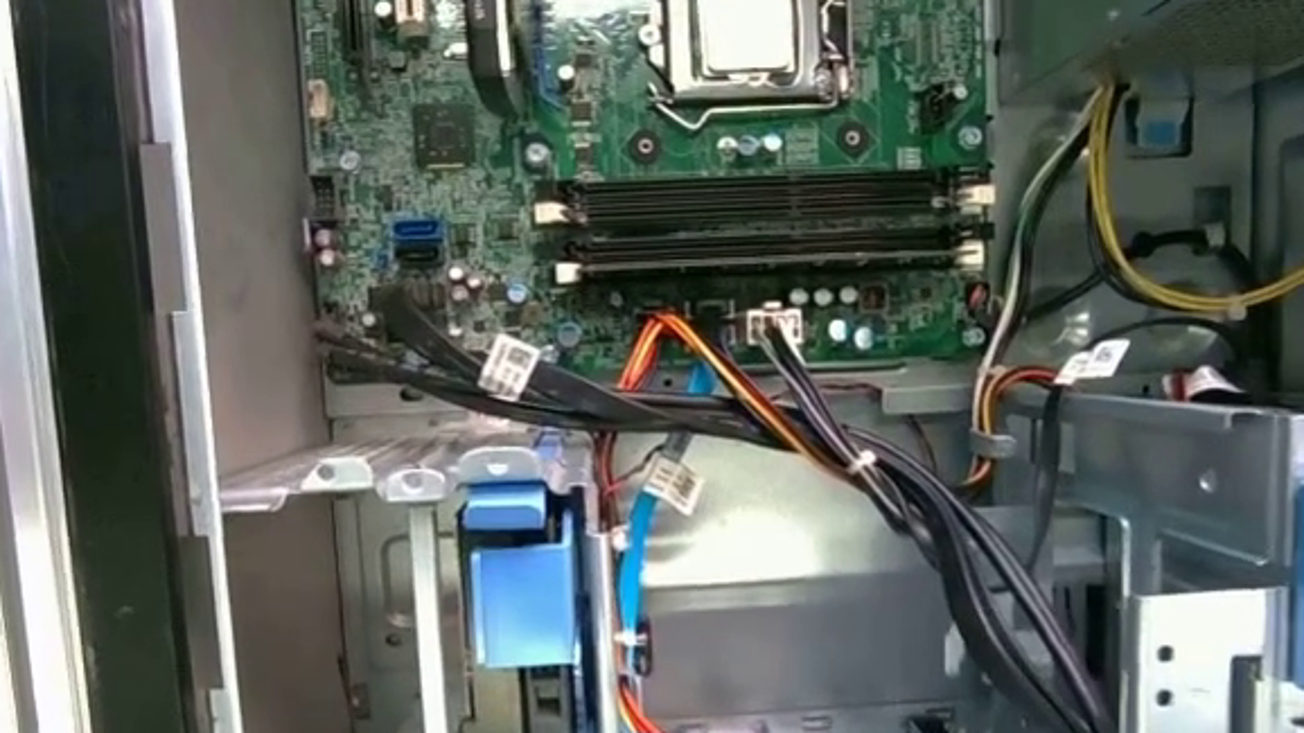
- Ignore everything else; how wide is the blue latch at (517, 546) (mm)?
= 23
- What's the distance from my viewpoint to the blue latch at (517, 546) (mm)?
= 191
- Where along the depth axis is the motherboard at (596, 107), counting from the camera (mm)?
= 317
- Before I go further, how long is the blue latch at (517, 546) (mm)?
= 40
